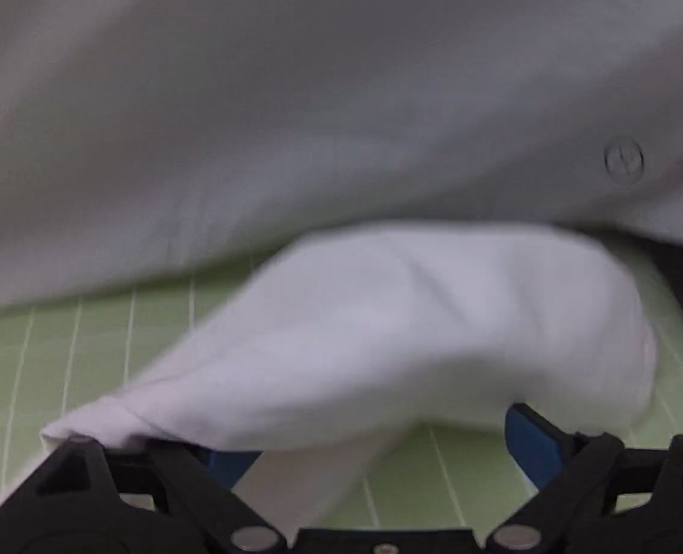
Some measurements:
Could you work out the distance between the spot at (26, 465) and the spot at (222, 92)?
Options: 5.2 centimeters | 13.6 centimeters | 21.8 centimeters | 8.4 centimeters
21.8 centimeters
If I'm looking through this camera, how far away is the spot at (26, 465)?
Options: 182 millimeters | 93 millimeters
182 millimeters
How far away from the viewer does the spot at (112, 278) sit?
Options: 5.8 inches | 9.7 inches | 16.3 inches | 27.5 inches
9.7 inches
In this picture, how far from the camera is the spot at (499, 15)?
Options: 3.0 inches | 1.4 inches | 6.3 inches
6.3 inches
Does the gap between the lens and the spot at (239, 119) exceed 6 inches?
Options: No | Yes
Yes
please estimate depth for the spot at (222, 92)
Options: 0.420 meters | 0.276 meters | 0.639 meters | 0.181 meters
0.181 meters
